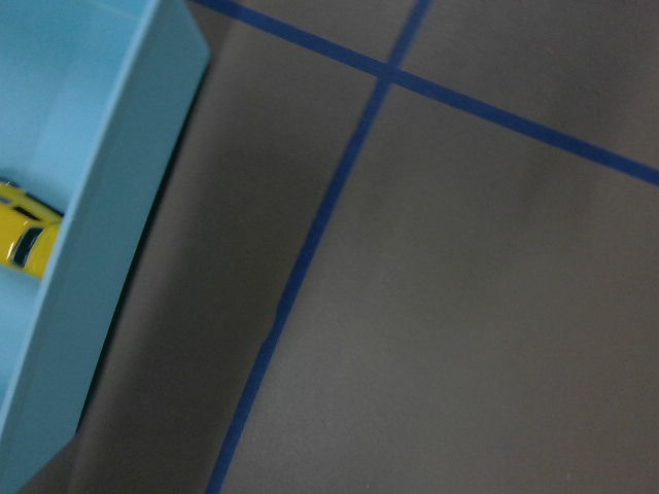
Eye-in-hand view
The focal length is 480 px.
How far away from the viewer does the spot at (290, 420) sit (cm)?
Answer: 33.7 centimeters
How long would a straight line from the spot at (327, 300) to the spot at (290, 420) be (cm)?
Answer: 9.0 centimeters
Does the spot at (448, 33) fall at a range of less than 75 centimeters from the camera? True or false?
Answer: true
